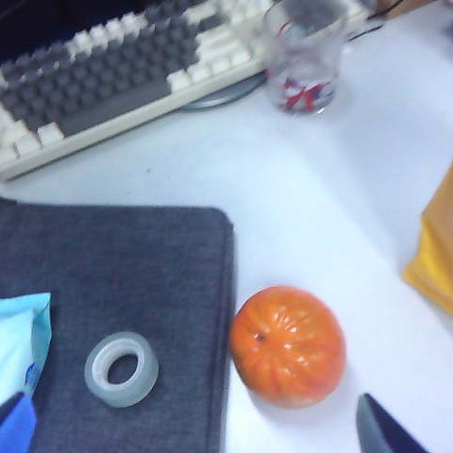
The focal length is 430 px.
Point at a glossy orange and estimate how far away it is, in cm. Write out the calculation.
Location: (287, 343)
Edges: (260, 291), (315, 402)
Apparent size = √((315 - 260)² + (402 - 291)²) = 124 px
Actual size ≈ 7.6 cm
Depth = focal length · actual size / apparent size = 430 · 7.6 / 124 = 26.4 cm
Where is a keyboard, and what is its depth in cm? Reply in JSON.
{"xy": [73, 93], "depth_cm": 44.8}
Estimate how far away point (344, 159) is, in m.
0.42
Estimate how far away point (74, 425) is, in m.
0.29
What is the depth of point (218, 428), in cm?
28.8
